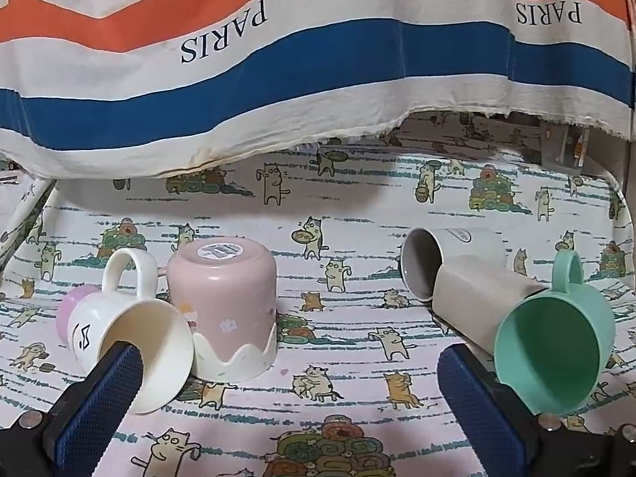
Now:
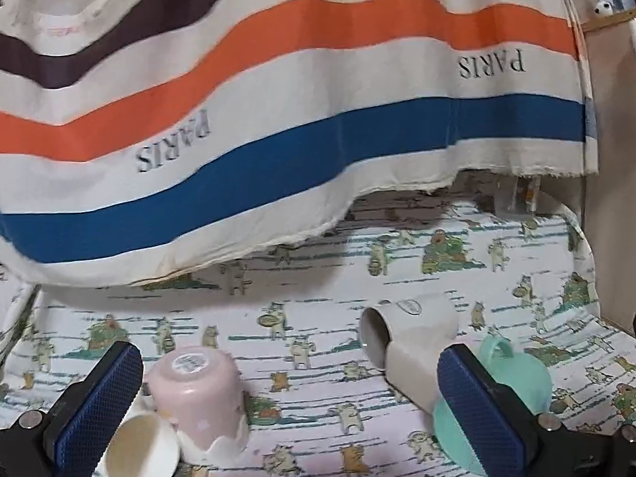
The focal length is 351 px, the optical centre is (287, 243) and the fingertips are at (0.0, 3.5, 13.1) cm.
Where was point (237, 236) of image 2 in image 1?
[283, 126]
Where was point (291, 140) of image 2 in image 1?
[352, 32]
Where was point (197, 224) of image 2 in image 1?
[240, 110]
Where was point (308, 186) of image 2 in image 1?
[367, 81]
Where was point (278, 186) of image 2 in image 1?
[334, 76]
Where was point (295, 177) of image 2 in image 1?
[353, 70]
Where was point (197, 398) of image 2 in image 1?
[225, 288]
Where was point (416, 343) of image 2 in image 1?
[468, 269]
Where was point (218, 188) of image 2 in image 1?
[267, 74]
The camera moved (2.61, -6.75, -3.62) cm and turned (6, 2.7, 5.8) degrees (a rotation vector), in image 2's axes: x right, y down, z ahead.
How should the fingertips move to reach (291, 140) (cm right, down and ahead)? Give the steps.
In image 1: (352, 32)
Lens distortion: too large to triangulate
Estimated depth ≈ 33.3 cm
Right of the camera ≈ 0.4 cm
Down from the camera ≈ -10.0 cm
Offset = (right, down, depth) − fingertips = (0.4, -10.0, 33.3) − (0.0, 3.5, 13.1) = (0.4, -13.5, 20.2) cm
Between the fingers? no
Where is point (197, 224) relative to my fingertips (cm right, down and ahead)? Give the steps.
In image 1: (240, 110)
Lens distortion: too large to triangulate
Estimated depth ≈ 36.1 cm
Right of the camera ≈ -9.4 cm
Down from the camera ≈ -2.0 cm
Offset = (right, down, depth) − fingertips = (-9.4, -2.0, 36.1) − (0.0, 3.5, 13.1) = (-9.4, -5.5, 23.0) cm
Between the fingers? no
